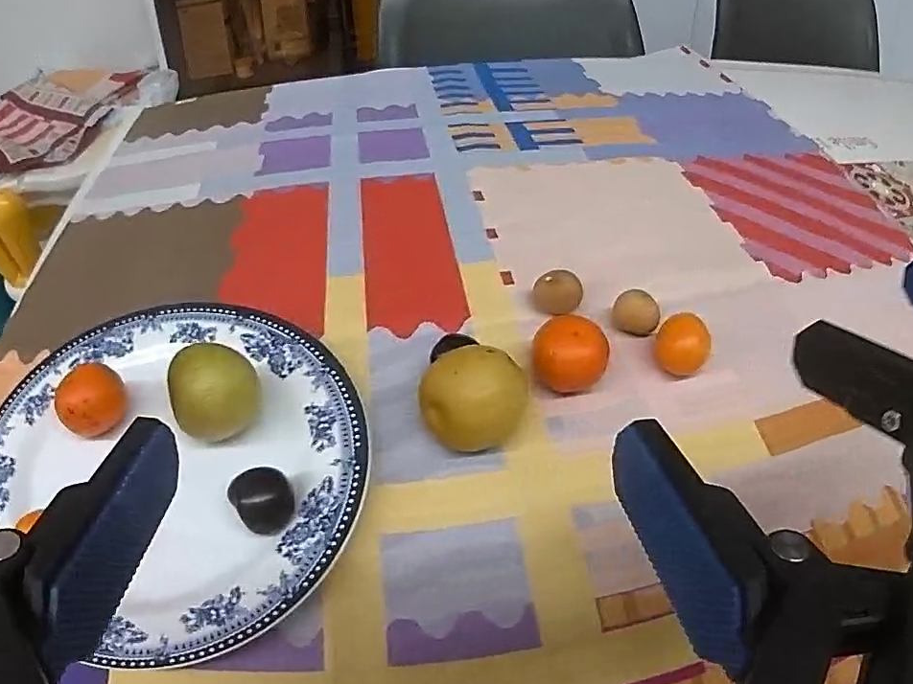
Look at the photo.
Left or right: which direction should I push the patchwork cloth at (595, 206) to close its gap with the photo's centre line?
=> left
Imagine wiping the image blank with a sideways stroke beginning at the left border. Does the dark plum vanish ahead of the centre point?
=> yes
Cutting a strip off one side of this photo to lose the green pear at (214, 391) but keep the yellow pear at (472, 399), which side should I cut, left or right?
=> left
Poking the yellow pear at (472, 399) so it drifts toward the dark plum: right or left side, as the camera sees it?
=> right
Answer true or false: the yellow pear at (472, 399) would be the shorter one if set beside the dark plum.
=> false
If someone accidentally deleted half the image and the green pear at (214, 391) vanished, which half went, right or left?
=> left
